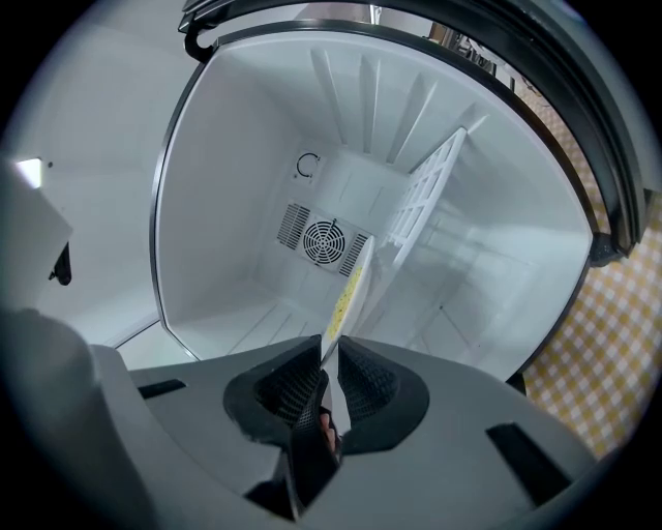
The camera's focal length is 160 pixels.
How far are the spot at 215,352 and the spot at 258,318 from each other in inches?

Approximately 4.1 inches.

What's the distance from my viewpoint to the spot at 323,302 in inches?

13.3 inches or so.

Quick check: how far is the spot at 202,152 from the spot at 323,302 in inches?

My estimate is 12.9 inches.

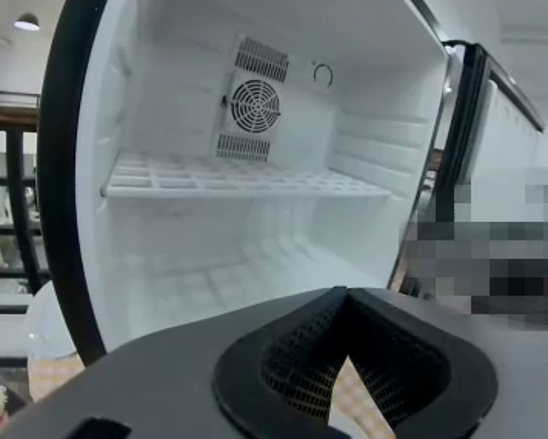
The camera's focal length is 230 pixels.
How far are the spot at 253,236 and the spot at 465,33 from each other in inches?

Approximately 103.4 inches.

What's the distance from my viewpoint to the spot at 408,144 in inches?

11.8 inches or so.

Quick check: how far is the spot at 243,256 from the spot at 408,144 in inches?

My estimate is 13.2 inches.

